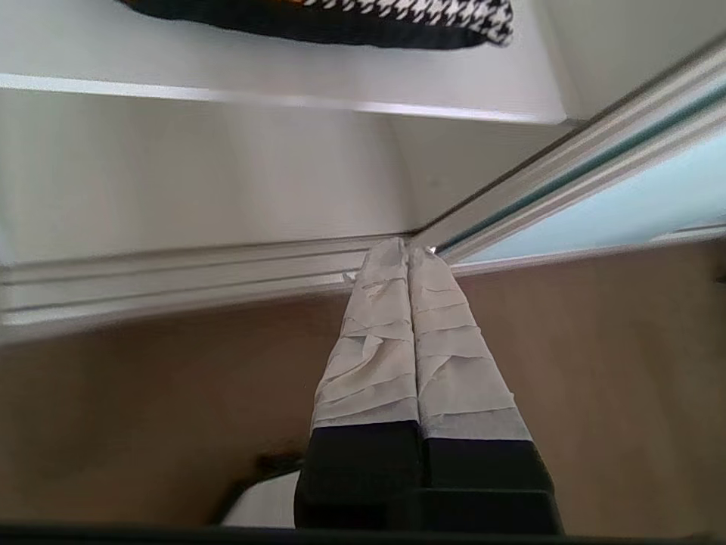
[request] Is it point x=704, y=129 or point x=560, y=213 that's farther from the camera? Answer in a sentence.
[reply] The farther one is point x=560, y=213.
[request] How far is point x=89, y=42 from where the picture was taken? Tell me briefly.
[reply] 412 millimeters from the camera.
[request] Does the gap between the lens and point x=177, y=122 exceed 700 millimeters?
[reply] Yep.
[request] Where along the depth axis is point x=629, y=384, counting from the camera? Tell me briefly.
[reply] 1400 millimeters.
